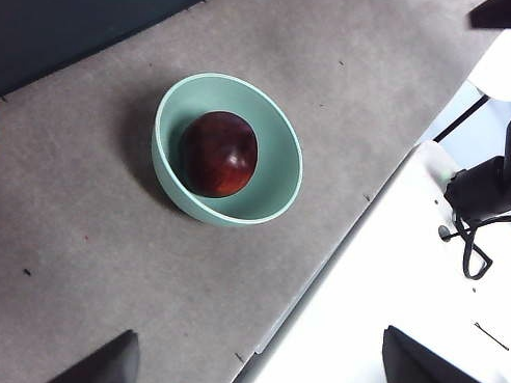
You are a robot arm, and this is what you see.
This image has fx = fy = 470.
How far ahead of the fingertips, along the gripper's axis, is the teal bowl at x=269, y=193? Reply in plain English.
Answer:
The along-axis distance from the fingertips to the teal bowl works out to 26 centimetres.
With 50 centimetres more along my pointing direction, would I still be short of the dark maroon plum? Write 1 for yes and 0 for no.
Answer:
0
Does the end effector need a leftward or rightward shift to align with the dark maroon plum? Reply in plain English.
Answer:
For alignment with the dark maroon plum, the direction of travel is left.
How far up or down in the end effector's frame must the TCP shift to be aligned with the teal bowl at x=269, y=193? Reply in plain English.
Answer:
For the arm to point straight at the teal bowl at x=269, y=193, its up/down shift in the end effector's frame is 4 centimetres down.
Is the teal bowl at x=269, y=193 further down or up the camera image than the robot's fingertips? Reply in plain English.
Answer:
The teal bowl at x=269, y=193 is further up in the camera image.
